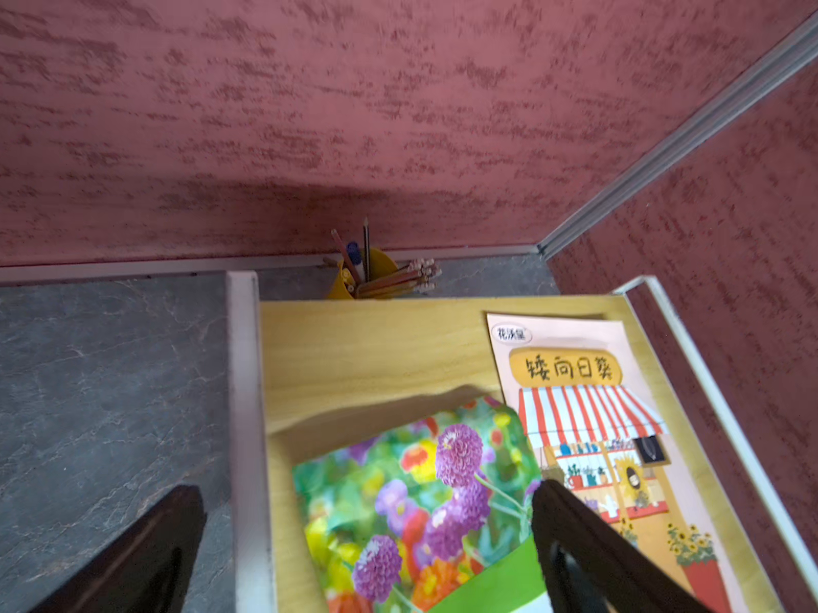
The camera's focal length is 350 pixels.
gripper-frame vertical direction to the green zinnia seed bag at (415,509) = down
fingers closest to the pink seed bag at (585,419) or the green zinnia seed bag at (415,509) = green zinnia seed bag
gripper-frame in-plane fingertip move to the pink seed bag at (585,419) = right: 12.7 cm and down: 5.8 cm
